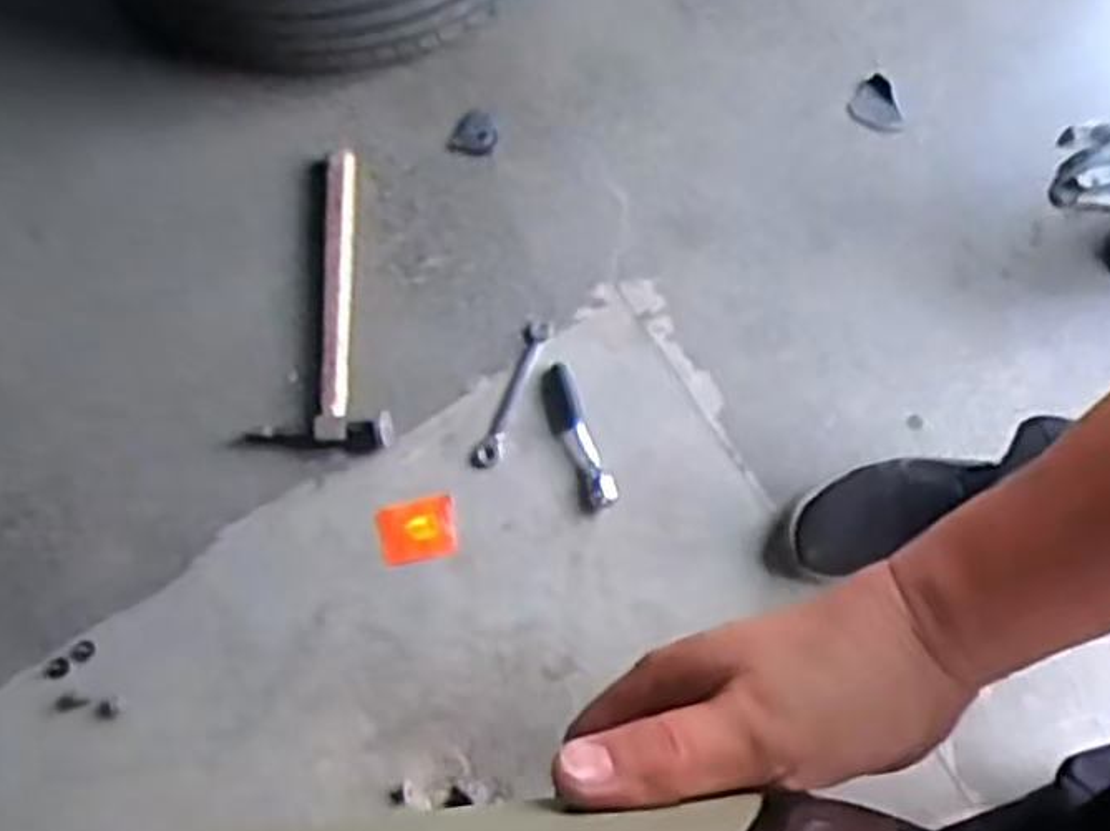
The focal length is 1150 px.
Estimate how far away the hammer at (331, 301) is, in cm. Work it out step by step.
Opposite edges: (350, 150), (259, 447)
Actual span across the line of sight ≈ 32.4 cm
Apparent span = √((350 - 259)² + (447 - 150)²) = 311 px
Depth = focal length · actual span / apparent span = 1150 · 32.4 / 311 = 119.8 cm
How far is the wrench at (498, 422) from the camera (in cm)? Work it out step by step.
Opposite edges: (542, 322), (479, 470)
Actual span across the line of sight ≈ 16.4 cm
Apparent span = √((542 - 479)² + (470 - 322)²) = 161 px
Depth = focal length · actual span / apparent span = 1150 · 16.4 / 161 = 117.1 cm
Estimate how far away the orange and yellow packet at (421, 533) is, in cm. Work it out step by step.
Opposite edges: (377, 535), (456, 520)
Actual span across the line of sight ≈ 8.1 cm
Apparent span = √((456 - 377)² + (535 - 520)²) = 80 px
Depth = focal length · actual span / apparent span = 1150 · 8.1 / 80 = 116.4 cm
